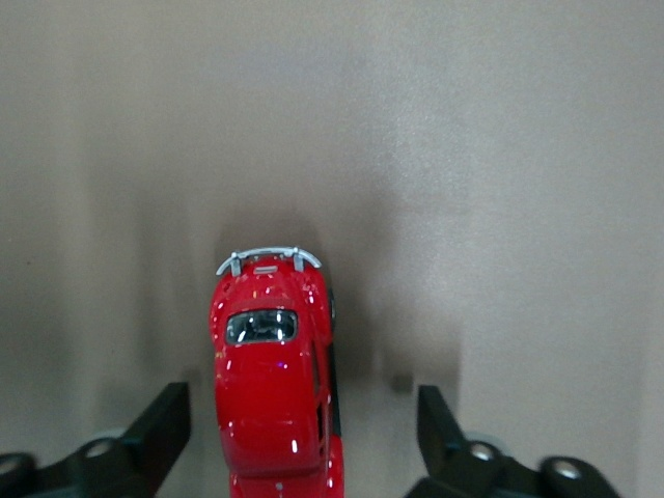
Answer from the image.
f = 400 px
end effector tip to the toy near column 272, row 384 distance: 4.0 centimeters
